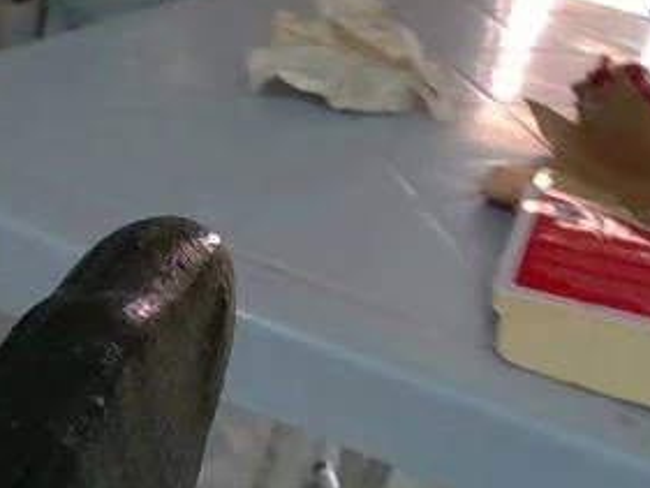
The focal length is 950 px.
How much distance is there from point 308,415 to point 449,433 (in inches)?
2.13

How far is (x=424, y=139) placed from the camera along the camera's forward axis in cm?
52.6

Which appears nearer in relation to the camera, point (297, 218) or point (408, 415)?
point (408, 415)

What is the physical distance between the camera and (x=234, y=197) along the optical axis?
426 millimetres

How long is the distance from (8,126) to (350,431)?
8.70 inches

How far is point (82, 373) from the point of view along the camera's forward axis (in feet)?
0.238

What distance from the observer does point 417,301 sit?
37.4cm

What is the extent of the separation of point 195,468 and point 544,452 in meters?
0.238

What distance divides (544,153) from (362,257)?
0.189 m

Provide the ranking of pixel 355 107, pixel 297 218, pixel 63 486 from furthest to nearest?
1. pixel 355 107
2. pixel 297 218
3. pixel 63 486

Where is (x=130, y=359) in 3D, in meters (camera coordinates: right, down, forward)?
(-0.015, 0.009, 0.076)

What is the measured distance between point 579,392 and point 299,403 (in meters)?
0.101

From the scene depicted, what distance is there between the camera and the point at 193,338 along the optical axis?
0.094 m

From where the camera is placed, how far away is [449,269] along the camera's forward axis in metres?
0.400

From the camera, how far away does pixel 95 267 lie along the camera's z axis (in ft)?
0.294

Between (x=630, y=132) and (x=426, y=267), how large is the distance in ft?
0.618

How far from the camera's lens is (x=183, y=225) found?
103 millimetres

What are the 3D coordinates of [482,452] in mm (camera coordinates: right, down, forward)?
(54, 71, 322)

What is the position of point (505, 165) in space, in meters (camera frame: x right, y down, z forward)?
(0.099, -0.043, 0.512)

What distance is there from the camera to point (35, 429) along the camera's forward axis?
69 mm

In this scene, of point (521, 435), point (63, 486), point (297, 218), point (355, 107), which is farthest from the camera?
point (355, 107)

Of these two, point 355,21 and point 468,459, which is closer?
point 468,459

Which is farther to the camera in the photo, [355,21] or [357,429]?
[355,21]
